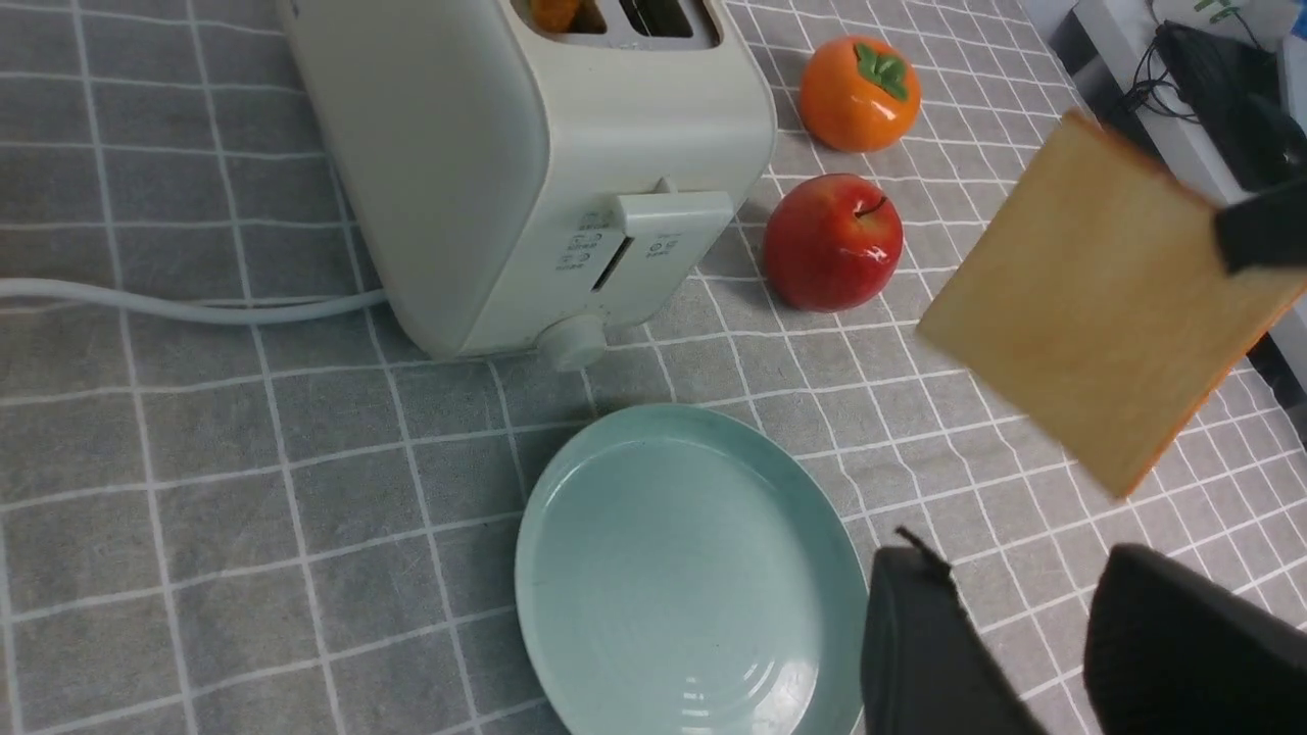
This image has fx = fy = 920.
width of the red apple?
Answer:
The width of the red apple is 3.2 inches.
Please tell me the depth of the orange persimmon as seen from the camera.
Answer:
From the lens, the orange persimmon is about 24.2 inches away.
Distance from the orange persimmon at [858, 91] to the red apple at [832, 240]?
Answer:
The 3D distance between the red apple and the orange persimmon comes to 6.1 inches.
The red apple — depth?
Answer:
The estimated depth of the red apple from the camera is 20.3 inches.
